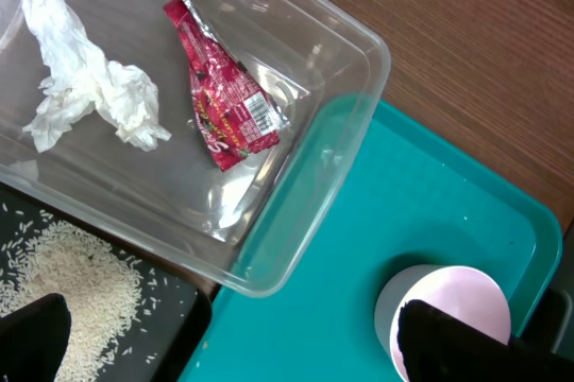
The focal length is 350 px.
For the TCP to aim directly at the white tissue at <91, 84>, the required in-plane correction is 10 centimeters to the left and 3 centimeters up.
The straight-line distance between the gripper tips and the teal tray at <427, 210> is 32 centimeters.
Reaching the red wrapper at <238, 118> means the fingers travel 0 centimeters to the right, 0 centimeters up and 21 centimeters forward.
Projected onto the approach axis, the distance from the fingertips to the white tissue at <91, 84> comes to 18 centimeters.
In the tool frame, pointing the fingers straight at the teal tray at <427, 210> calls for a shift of 20 centimeters to the right and 10 centimeters down.
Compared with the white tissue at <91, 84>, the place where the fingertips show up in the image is lower.
